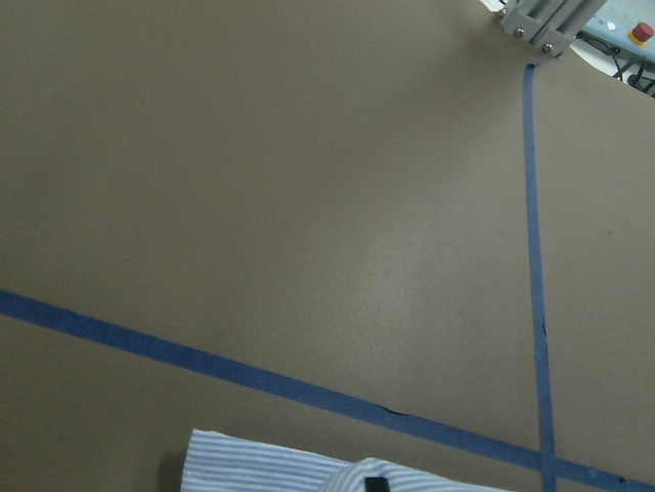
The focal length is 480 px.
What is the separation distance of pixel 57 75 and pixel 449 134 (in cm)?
28.8

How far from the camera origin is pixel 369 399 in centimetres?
25.9

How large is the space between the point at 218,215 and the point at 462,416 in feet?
0.602

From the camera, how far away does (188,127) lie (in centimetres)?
31.2

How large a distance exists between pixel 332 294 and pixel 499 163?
205 mm

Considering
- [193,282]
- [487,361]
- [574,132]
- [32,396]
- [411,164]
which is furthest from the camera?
[574,132]

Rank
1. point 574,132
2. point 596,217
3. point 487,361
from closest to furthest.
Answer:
point 487,361 → point 596,217 → point 574,132

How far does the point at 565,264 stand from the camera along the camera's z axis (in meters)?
0.361

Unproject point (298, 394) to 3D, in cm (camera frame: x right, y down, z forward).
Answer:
(-1.5, 7.5, 24.6)

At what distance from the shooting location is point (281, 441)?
0.769 feet

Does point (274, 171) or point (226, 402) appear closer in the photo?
point (226, 402)

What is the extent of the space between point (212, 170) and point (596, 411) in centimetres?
28.8

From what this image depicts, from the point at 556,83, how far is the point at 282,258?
37.4 cm

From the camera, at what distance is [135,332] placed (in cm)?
23.5

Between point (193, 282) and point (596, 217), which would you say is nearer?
point (193, 282)

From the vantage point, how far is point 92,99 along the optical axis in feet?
0.983

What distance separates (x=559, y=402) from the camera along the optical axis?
0.975ft

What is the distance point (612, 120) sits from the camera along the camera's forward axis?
49.1cm

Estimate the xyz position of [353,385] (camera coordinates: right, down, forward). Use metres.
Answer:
(0.014, 0.075, 0.260)

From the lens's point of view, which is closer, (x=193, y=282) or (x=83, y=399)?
(x=83, y=399)

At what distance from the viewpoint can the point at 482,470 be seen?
0.846 feet

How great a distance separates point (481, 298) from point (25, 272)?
0.267 meters

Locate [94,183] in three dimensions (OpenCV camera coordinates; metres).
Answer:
(-0.133, -0.037, 0.271)
